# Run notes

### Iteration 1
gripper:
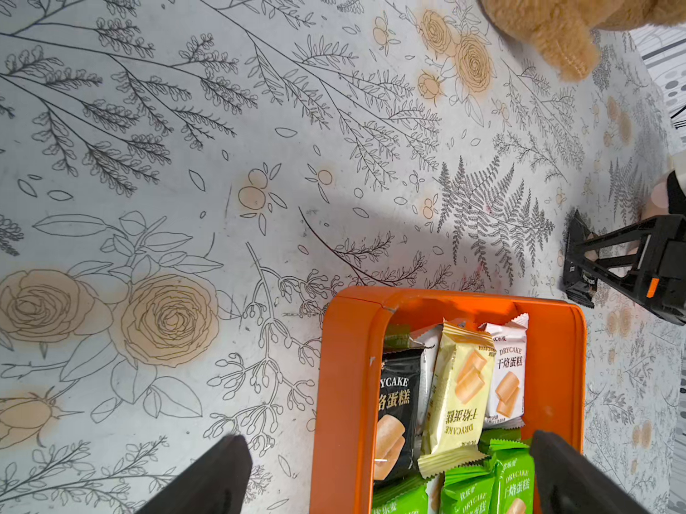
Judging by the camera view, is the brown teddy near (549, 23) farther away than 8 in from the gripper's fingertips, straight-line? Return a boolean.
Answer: true

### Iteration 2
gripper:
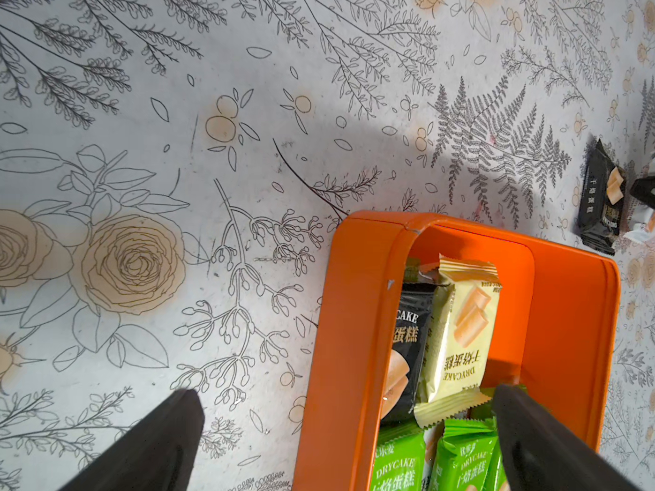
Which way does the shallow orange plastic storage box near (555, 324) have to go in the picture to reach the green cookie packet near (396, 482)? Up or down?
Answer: down
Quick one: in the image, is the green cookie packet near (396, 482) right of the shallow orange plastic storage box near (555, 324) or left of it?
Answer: left
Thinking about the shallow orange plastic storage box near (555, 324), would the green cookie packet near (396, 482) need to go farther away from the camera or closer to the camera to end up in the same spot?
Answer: farther
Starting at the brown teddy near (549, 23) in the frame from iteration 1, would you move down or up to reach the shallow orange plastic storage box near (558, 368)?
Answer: down

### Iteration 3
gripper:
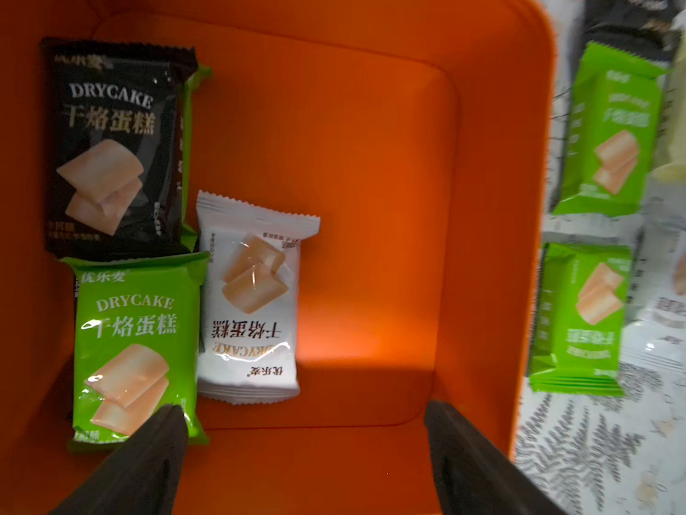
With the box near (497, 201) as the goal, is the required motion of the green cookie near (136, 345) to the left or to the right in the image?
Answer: right
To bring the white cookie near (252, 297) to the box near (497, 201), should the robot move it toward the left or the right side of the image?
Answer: right
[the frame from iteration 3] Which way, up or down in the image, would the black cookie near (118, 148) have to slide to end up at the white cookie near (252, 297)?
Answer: down
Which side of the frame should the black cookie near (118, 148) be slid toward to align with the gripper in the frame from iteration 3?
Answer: right
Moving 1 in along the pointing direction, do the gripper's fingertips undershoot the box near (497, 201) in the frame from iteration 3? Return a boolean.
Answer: true
